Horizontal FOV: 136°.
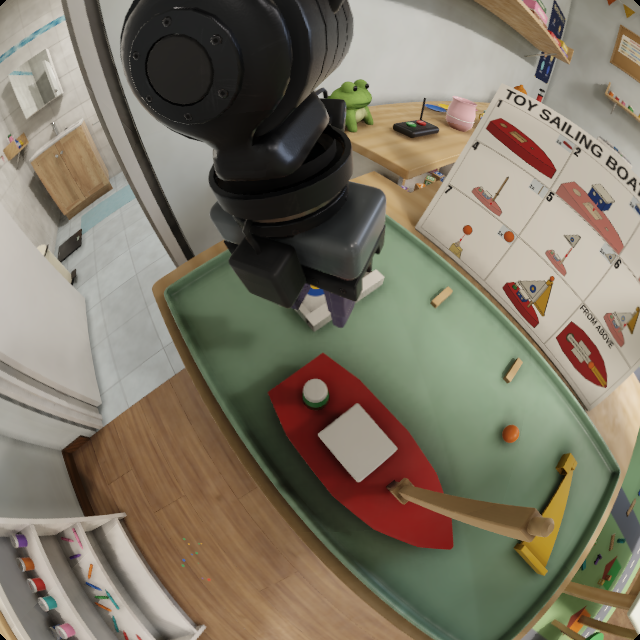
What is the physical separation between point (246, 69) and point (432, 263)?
14.76 inches

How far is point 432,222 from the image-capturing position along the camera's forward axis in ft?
1.270

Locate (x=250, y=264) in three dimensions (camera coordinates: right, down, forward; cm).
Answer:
(-3.4, -2.8, 12.9)

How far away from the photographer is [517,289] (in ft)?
1.036

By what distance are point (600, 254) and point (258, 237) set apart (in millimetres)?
416

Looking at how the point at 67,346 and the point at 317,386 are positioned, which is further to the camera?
the point at 67,346

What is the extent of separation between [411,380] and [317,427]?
123 mm

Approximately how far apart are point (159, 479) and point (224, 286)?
3.313 feet

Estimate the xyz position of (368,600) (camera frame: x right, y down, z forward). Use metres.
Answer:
(0.051, 0.294, 0.170)

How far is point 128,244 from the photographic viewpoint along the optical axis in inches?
59.24

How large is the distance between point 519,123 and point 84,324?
6.295 ft

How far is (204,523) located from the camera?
2.525 feet

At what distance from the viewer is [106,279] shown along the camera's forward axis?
1.359m

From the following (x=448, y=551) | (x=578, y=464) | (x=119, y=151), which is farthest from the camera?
(x=119, y=151)

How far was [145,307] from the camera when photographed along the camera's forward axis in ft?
4.091

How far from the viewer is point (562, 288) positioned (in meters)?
0.265

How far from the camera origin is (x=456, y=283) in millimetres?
353

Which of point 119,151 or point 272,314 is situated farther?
point 119,151

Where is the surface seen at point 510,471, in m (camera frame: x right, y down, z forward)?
(0.224, 0.178, 0.226)

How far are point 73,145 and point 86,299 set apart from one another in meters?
1.593

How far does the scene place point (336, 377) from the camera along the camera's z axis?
10.11 inches

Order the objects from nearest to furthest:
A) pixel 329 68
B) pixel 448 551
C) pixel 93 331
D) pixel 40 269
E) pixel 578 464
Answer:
pixel 329 68 → pixel 448 551 → pixel 578 464 → pixel 40 269 → pixel 93 331

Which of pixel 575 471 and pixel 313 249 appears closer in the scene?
pixel 313 249
